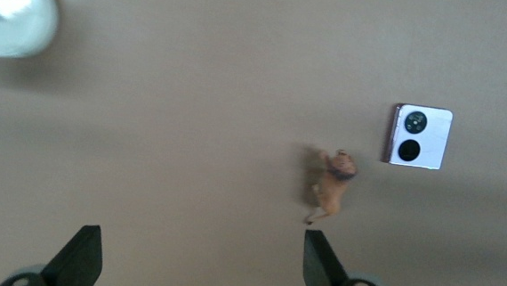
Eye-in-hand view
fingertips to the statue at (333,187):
0.325 metres
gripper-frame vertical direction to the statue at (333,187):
down
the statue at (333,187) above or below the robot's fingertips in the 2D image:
above
